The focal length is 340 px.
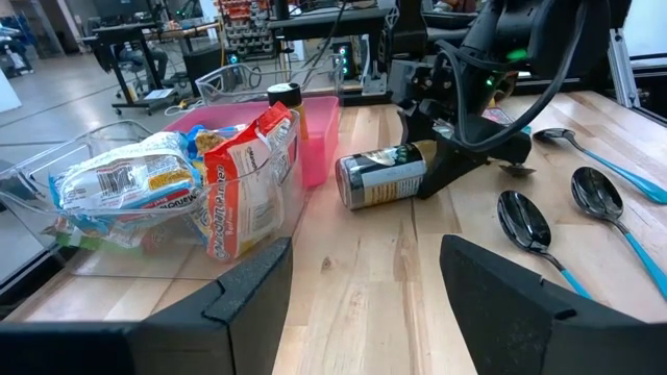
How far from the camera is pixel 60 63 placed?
482.8 cm

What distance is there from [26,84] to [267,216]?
6503mm

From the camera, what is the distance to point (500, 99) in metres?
0.579

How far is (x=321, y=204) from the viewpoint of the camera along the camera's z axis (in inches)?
15.75

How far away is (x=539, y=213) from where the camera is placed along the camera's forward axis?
306mm

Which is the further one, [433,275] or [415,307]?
[433,275]

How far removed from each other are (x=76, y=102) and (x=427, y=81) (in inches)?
218.35

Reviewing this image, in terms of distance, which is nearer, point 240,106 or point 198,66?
point 240,106

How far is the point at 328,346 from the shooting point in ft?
0.787

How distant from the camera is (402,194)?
0.380 metres

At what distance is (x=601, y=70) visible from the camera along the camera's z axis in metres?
0.613

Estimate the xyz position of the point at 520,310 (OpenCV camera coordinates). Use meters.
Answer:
(0.037, 0.024, 0.067)

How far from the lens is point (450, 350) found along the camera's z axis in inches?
8.94

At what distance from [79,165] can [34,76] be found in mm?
6413

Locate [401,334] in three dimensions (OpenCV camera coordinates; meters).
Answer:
(0.047, 0.103, 0.241)

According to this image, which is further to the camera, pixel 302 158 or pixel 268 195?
pixel 302 158

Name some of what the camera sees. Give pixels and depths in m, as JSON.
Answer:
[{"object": "jar", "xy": [380, 179], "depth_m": 0.369}]

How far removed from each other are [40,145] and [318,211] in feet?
13.812
